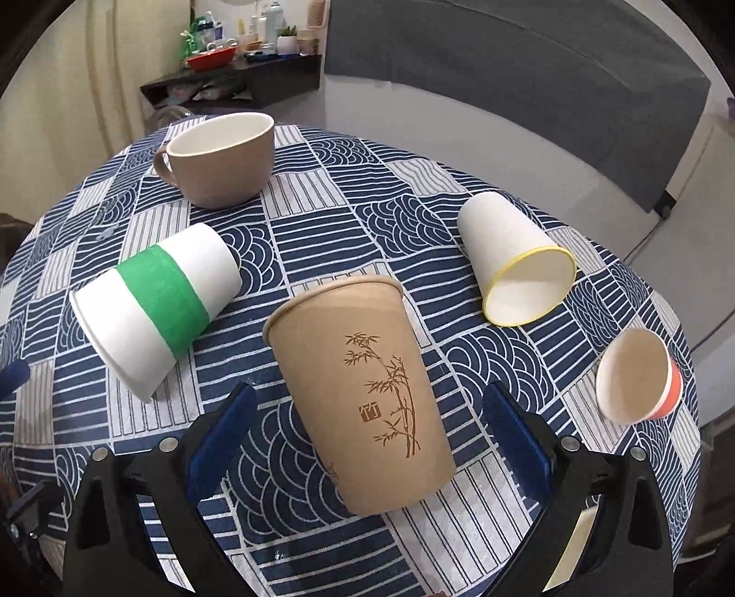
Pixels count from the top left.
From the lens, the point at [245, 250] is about 19.9 centimetres away.
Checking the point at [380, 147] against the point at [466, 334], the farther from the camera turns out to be the point at [380, 147].
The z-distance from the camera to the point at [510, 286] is 18.6 centimetres.
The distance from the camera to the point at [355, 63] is 63.5 centimetres.
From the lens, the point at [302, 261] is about 19.9 centimetres away.
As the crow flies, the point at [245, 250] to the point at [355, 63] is 83.5 centimetres.
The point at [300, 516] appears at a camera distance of 10.9 centimetres.
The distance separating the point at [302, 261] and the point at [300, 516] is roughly 16.4 centimetres.
